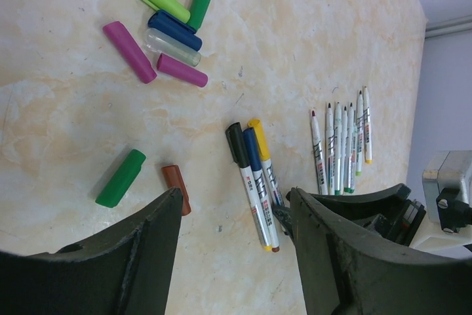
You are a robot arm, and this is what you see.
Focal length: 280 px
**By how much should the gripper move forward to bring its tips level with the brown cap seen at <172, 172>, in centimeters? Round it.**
~4 centimeters

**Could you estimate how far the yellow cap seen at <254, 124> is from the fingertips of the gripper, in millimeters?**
~133 millimeters

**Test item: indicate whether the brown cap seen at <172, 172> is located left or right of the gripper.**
left

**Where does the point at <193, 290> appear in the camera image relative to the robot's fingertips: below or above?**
below

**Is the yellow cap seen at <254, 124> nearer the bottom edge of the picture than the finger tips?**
no

